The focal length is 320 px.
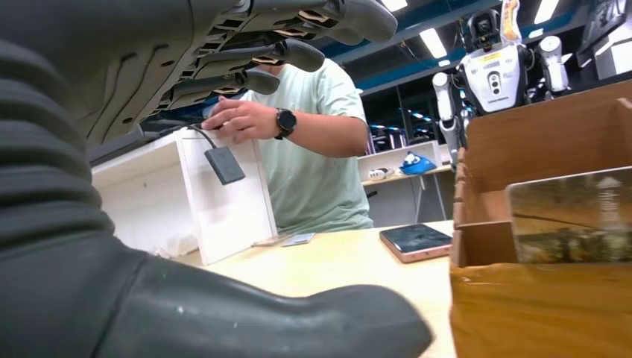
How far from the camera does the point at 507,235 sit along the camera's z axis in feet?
0.476

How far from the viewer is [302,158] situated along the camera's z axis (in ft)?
3.106

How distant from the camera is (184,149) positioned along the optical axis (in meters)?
0.574

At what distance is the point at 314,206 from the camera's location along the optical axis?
957 mm
